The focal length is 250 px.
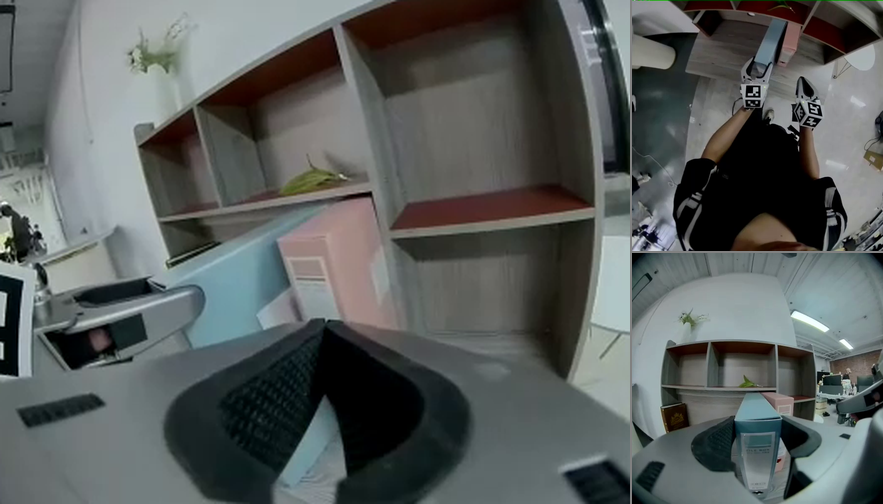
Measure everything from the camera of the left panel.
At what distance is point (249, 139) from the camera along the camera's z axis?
1.674ft

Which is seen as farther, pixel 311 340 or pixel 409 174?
pixel 409 174

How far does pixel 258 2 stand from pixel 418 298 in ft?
2.303

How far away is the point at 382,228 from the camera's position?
0.317 m

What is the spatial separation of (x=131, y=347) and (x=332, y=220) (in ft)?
0.675

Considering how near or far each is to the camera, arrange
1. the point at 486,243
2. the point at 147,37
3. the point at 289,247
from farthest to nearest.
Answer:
the point at 147,37
the point at 486,243
the point at 289,247

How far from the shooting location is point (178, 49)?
54.5 centimetres

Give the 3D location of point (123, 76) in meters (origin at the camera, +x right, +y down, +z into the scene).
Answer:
(-0.830, -0.691, 0.758)

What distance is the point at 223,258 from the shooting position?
22.2 cm

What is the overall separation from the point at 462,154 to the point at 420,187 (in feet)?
0.289

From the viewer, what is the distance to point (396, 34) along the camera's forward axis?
26.9cm

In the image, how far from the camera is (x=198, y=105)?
15.78 inches

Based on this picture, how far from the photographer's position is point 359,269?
27.3 cm

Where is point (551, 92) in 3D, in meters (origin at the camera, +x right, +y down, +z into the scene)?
(0.308, -0.190, 0.205)

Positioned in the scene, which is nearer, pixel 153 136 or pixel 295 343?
pixel 295 343

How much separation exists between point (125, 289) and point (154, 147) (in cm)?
57.7

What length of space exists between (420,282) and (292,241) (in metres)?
0.322

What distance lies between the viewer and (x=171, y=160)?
0.654 meters

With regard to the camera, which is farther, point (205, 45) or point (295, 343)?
point (205, 45)

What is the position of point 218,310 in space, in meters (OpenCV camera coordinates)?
(-0.083, 0.052, 0.216)

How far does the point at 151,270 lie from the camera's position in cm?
122.6

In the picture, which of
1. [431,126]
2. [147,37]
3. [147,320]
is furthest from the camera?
[147,37]

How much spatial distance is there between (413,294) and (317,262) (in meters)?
0.265
